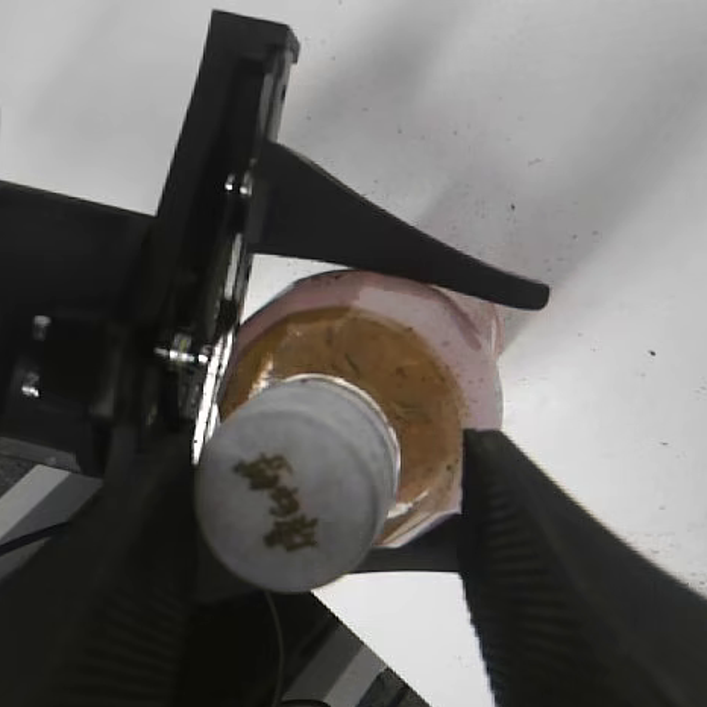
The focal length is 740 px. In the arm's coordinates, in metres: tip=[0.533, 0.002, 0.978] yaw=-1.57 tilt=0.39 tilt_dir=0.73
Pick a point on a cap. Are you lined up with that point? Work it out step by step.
Cap: pixel (295, 481)
Where the gripper would land: (332, 492)
Gap right in the image ≈ -0.004 m
Gap up in the image ≈ 0.005 m
Image right, in the arm's axes = (cos(yaw), sin(yaw)) = (cos(-1.57), sin(-1.57)) = (0.001, -1.000)
Image up, in the arm's axes = (-sin(yaw), cos(yaw)) = (1.000, 0.001)
Move = gap right * image right + gap up * image up = -0.004 * (0.001, -1.000) + 0.005 * (1.000, 0.001) = (0.005, 0.004) m
Target = tip + move = (0.533, 0.002) + (0.005, 0.004) = (0.538, 0.006) m
Length of the move = sqrt(0.005^2 + 0.004^2) = 0.006 m
Lined up (within 0.02 m)? 0.006 < 0.02, so yes
